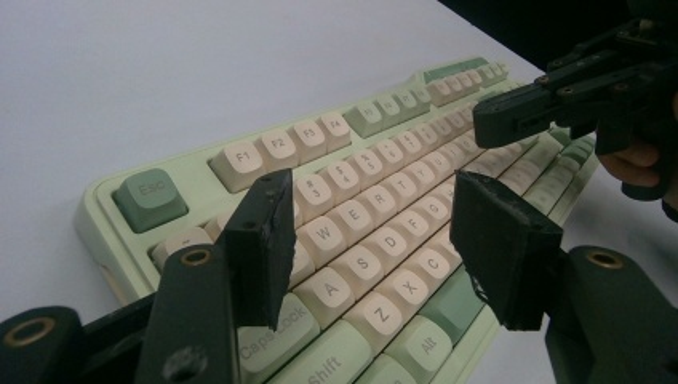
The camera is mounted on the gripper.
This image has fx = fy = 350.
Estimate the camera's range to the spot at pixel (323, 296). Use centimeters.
I'd say 12.3 centimeters.
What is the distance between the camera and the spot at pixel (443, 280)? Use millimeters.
About 151 millimeters from the camera.
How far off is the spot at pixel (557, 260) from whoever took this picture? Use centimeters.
Roughly 6.8 centimeters.
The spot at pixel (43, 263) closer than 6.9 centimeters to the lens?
no
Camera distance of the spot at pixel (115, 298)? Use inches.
It's 5.1 inches away.
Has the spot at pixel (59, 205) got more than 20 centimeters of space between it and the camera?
no
